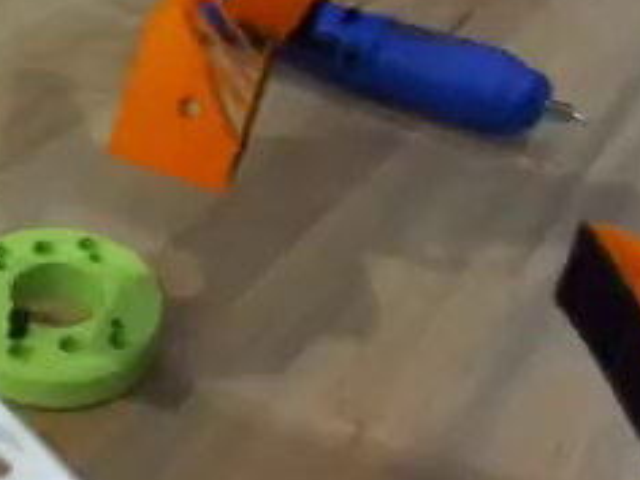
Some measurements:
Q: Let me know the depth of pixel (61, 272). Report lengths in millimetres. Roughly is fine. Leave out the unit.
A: 397
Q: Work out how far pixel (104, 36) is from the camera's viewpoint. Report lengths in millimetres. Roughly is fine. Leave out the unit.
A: 598
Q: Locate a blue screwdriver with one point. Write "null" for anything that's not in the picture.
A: (427, 66)
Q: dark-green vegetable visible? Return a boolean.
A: False
